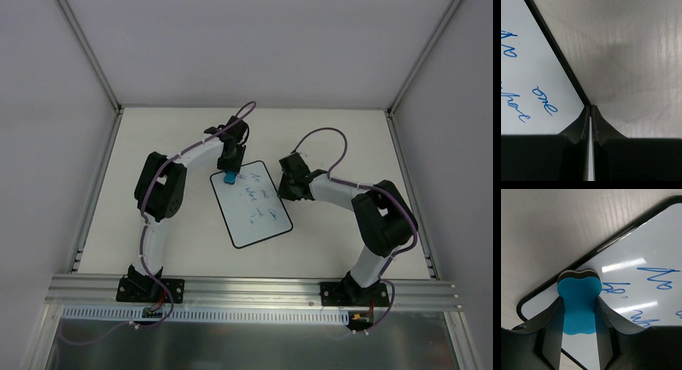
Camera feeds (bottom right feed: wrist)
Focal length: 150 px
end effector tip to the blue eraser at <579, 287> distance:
22 millimetres
